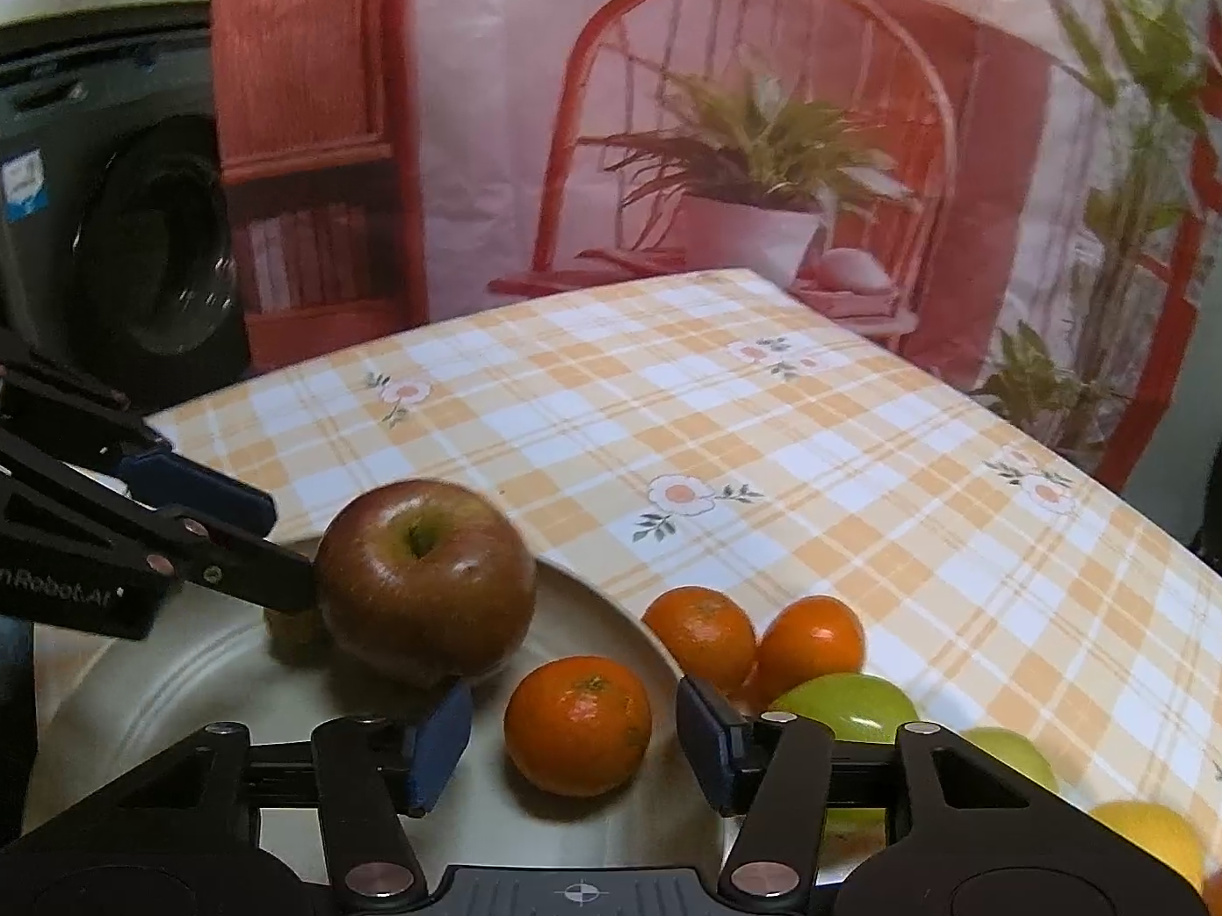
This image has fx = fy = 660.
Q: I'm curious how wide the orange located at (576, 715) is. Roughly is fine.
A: About 4 centimetres.
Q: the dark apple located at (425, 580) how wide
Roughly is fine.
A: Just about 6 centimetres.
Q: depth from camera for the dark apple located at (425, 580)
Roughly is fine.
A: The depth is 17 centimetres.
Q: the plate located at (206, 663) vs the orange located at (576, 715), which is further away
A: The plate is more distant.
